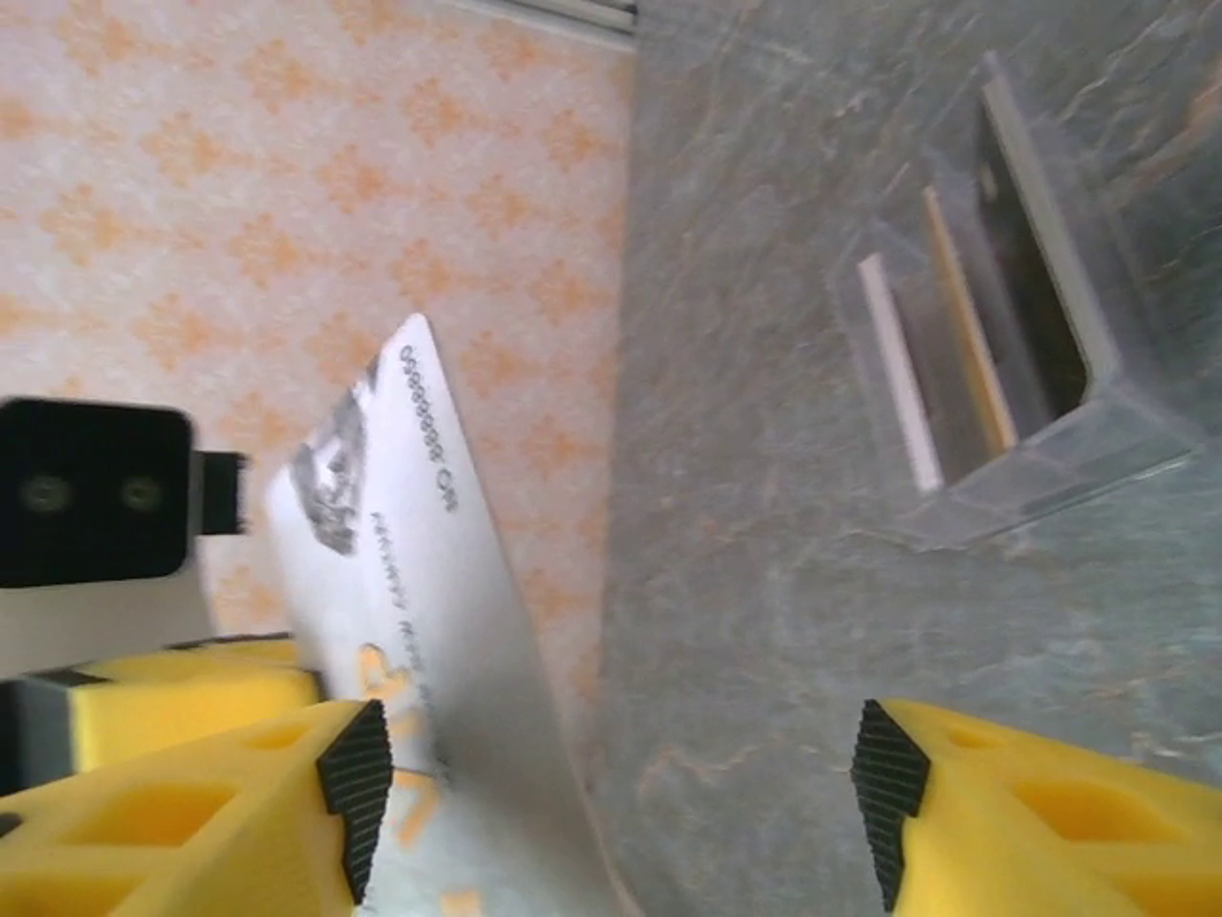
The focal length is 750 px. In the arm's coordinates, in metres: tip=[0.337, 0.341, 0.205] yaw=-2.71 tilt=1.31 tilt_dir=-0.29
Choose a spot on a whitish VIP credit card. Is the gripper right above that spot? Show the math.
Whitish VIP credit card: at (409, 612)
Where the gripper would land: (621, 733)
Error right in the picture ≈ -0.015 m
Error up in the picture ≈ 0.015 m
Picture right, in the arm's axes = (cos(yaw), sin(yaw)) = (cos(-2.71), sin(-2.71)) = (-0.908, -0.418)
Picture up, in the arm's axes = (-sin(yaw), cos(yaw)) = (0.418, -0.908)
Move = error right × picture right + error up × picture up = -0.015 × (-0.908, -0.418) + 0.015 × (0.418, -0.908) = (0.020, -0.007) m
Target = tip + move = (0.337, 0.341) + (0.020, -0.007) = (0.357, 0.334) m
Length of the move = √(0.020² + (-0.007)²) = 0.021 m
Lined up (within 0.02 m)? 0.021 ≥ 0.02, so no
